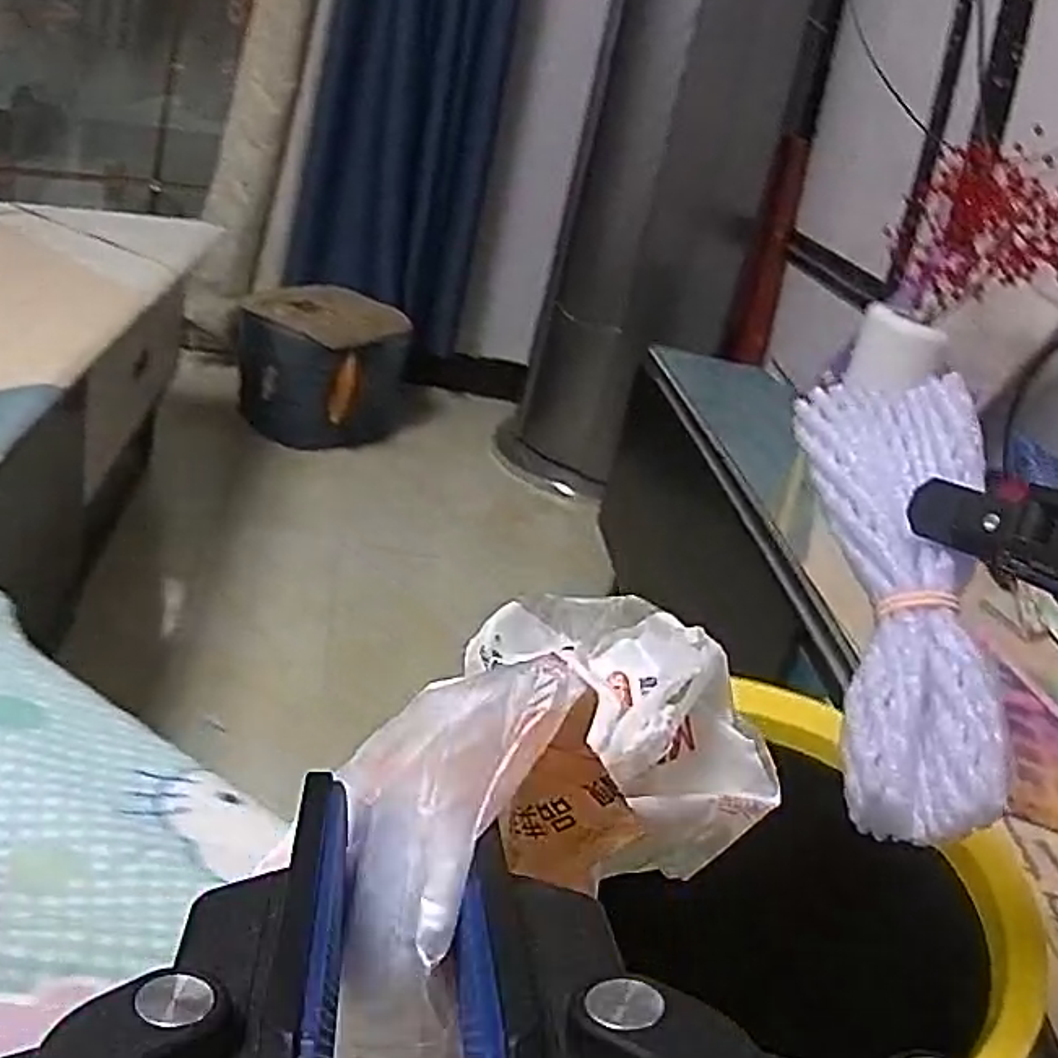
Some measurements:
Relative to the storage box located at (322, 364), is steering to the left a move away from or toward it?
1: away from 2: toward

2

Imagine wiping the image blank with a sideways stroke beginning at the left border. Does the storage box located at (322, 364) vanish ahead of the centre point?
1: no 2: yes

2

